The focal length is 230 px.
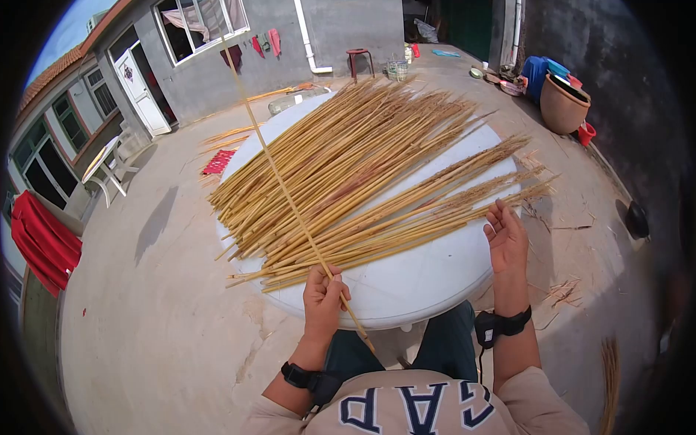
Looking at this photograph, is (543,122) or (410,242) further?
(543,122)

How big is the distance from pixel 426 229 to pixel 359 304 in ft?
0.641

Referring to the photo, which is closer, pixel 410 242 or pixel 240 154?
pixel 410 242

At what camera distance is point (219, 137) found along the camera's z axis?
2144 millimetres

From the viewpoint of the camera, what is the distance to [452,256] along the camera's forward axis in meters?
0.405

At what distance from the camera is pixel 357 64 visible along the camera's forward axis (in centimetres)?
257.1

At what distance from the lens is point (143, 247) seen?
4.619 feet

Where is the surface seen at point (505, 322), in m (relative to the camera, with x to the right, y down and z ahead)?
(0.257, 0.172, 0.274)

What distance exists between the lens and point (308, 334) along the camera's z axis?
312 mm

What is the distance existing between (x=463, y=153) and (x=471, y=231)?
0.828 feet

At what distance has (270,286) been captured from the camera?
413 millimetres

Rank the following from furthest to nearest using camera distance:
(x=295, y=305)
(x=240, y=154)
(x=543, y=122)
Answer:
(x=543, y=122)
(x=240, y=154)
(x=295, y=305)

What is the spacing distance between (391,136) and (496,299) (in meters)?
0.484

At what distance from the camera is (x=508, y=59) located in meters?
2.490

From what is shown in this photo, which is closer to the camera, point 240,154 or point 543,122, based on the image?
point 240,154

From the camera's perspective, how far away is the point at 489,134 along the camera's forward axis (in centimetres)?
60.3

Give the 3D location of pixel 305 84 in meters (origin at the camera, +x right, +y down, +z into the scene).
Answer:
(-0.577, -1.796, 2.652)

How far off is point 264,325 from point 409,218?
97.7 cm

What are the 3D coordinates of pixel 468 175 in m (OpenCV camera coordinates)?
(0.295, -0.102, 0.497)

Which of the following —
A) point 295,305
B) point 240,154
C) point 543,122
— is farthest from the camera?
point 543,122

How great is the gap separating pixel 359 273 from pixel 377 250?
55 mm

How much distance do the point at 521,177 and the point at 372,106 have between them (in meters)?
0.521

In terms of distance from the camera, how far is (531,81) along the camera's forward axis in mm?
1928
